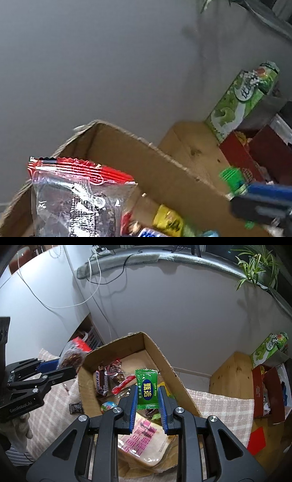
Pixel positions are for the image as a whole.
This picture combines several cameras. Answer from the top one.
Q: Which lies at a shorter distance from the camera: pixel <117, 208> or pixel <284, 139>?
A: Pixel <117, 208>.
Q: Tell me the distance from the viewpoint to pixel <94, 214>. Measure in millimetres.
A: About 99 millimetres.
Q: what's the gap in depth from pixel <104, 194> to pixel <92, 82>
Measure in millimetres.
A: About 502 millimetres.
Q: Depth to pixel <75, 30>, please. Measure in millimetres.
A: About 496 millimetres.
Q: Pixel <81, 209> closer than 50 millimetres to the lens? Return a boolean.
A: False
